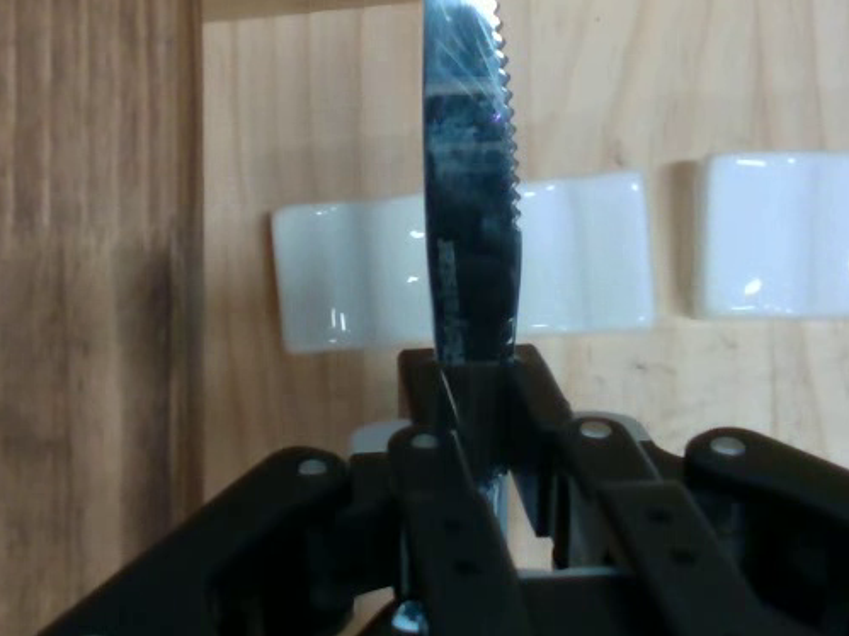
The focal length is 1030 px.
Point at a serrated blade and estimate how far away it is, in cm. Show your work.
Position in the image: (470, 167)
Edges: (424, 121), (511, 117)
Size in pixels = sqrt((511 - 424)^2 + (121 - 117)^2) = 87 px
Real size: about 1.4 cm
Depth = focal length * real size / size in pixels = 1030 * 1.4 / 87 = 16.6 cm
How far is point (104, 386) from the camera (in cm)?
20.5
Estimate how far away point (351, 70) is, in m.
0.309
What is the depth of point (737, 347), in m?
0.279
